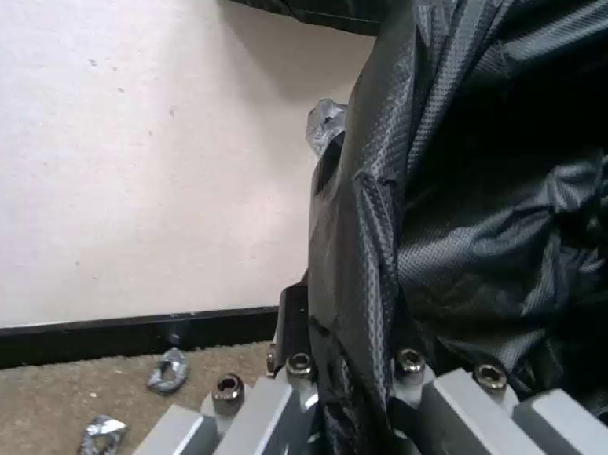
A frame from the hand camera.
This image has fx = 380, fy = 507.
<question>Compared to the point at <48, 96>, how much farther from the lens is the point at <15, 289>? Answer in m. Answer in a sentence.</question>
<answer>The gap is 0.088 m.</answer>
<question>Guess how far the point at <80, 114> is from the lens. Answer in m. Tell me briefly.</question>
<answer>Somewhere near 0.415 m.</answer>
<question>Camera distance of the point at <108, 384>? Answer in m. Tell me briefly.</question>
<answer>Depth: 0.539 m.</answer>
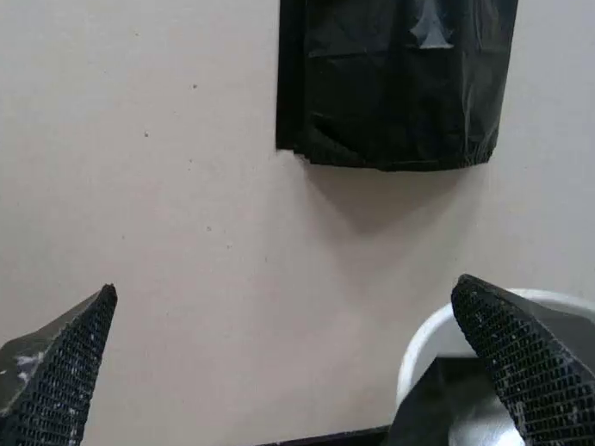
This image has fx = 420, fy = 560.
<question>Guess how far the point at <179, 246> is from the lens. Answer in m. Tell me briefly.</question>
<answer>Somewhere near 0.540 m.</answer>
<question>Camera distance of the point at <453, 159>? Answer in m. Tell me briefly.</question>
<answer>Depth: 0.512 m.</answer>
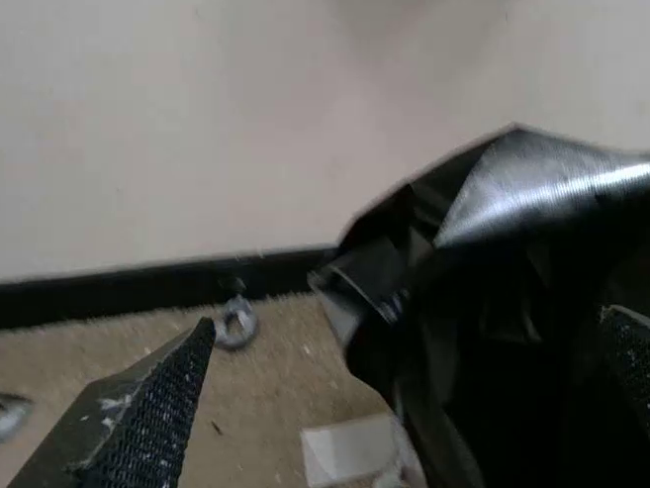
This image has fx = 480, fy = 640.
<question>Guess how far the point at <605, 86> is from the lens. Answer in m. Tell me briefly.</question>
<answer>Somewhere near 0.552 m.</answer>
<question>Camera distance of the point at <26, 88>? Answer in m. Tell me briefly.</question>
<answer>Depth: 0.468 m.</answer>
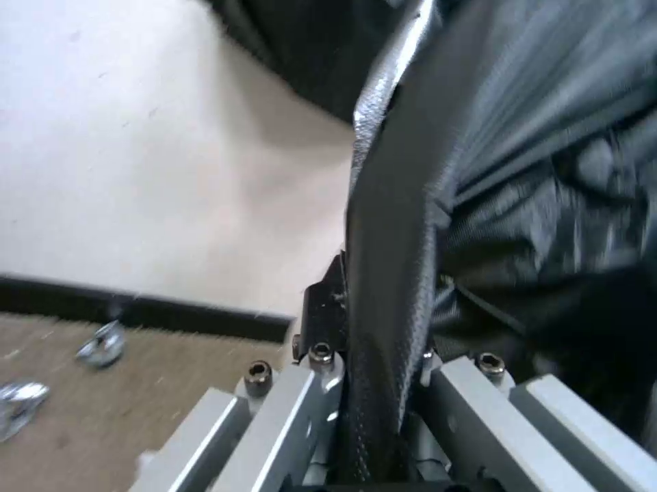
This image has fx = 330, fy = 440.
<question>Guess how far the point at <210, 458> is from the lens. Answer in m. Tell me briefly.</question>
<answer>Somewhere near 0.075 m.</answer>
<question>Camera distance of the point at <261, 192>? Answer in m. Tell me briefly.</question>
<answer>Depth: 0.483 m.</answer>
